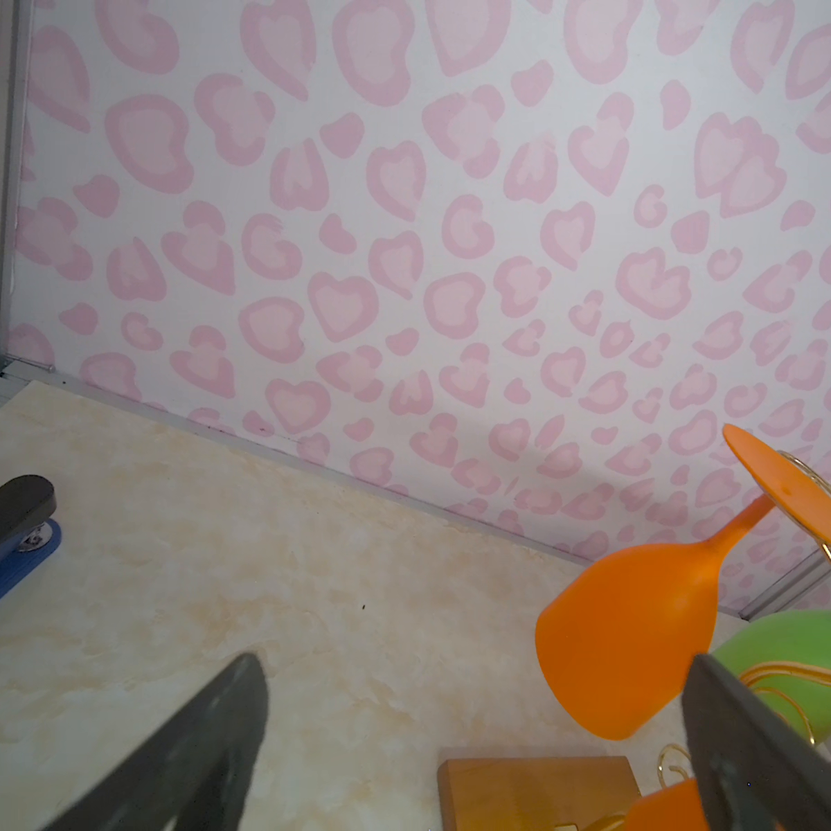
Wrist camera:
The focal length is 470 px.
[INFO] lateral correction for the blue stapler (mm; positive means right): -306
[INFO] fingertips to the blue stapler along approach axis (mm): 172
